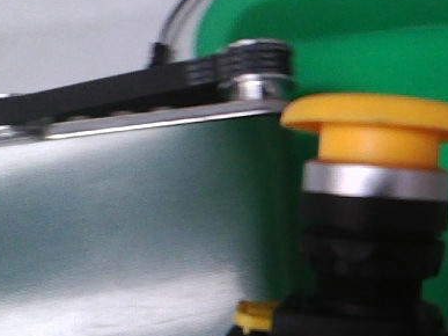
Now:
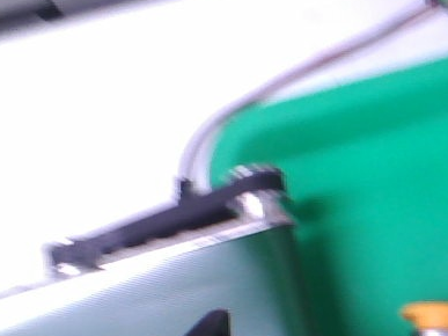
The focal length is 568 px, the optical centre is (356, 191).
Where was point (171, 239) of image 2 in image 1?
[144, 115]
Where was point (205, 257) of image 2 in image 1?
[180, 138]
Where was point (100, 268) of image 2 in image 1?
[50, 138]
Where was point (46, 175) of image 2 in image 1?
out of view
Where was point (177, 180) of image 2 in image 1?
[152, 47]
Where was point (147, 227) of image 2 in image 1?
[113, 97]
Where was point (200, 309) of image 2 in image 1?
[172, 204]
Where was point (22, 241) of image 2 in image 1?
out of view
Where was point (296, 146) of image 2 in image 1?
[301, 29]
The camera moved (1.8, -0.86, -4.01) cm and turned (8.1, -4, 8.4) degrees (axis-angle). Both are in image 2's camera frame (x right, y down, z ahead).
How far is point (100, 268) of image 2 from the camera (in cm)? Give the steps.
Match in image 1: (50, 138)
Lens distortion: small
Without the rotation = (50, 138) rotated by (-8.1, 4, -8.4) degrees = (100, 260)
Shift in y = 260 - 268 = -8 px, too small to triangulate
Depth ~ 23.5 cm
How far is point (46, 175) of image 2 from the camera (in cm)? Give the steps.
Match in image 1: out of view, so can't triangulate
Depth ~ 31.8 cm
